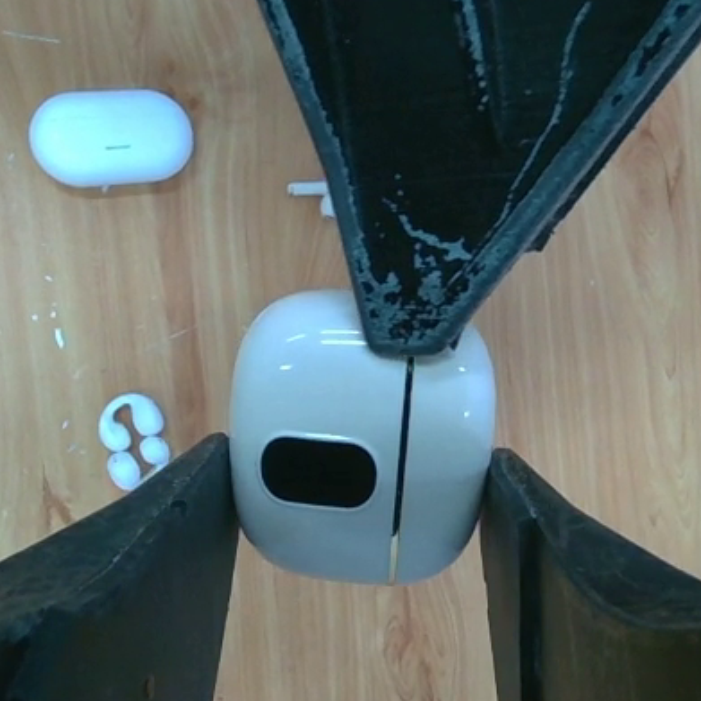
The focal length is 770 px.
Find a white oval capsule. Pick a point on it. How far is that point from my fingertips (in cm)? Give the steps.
Where the fingertips would meet: pixel (359, 460), depth ~ 14.9 cm
White oval capsule: pixel (110, 137), depth ~ 32.6 cm
Forward = object depth - fingertip depth = 32.6 - 14.9 = 17.7 cm
Right of the fingertips ~ -11.3 cm
Down from the fingertips ~ -11.6 cm
Distance = sqrt(forward**2 + right**2 + down**2) = sqrt(17.7**2 + (-11.3)**2 + (-11.6)**2) = 24.0 cm
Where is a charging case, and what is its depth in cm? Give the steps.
Location: (357, 425)
Edges: (230, 424), (492, 450)
Span in pixels = sqrt((492 - 230)**2 + (450 - 424)**2) = 263 px
Actual span ~ 4.2 cm
Depth = focal length * actual span / span in pixels = 770 * 4.2 / 263 = 12.3 cm
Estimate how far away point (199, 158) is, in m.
0.364
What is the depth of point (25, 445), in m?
0.334
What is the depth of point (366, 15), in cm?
8.9
